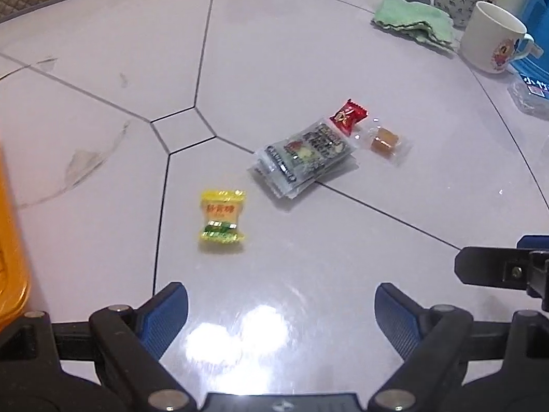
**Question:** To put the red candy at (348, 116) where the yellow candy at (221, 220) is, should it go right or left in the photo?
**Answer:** left

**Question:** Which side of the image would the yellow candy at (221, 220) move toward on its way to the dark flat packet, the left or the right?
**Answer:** right

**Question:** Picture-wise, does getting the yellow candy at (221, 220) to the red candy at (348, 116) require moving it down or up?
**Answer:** up

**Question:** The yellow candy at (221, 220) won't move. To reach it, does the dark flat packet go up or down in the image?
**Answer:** down

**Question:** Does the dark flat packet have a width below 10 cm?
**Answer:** yes

